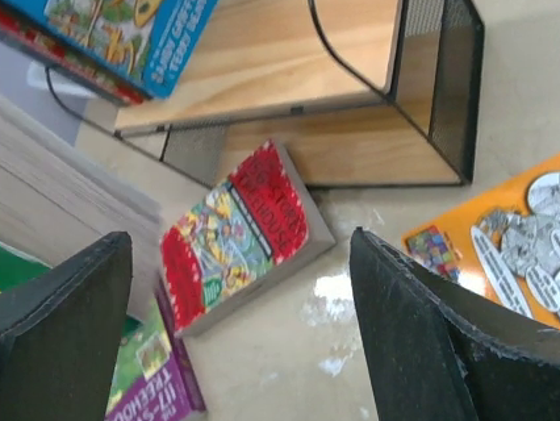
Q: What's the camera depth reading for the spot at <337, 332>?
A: approximately 0.475 meters
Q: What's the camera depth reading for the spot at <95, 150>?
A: approximately 0.813 meters
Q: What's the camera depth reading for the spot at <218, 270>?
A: approximately 0.543 meters
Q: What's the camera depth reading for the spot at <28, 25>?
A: approximately 0.369 meters
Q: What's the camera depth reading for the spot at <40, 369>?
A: approximately 0.082 meters
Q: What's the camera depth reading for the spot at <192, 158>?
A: approximately 0.584 meters
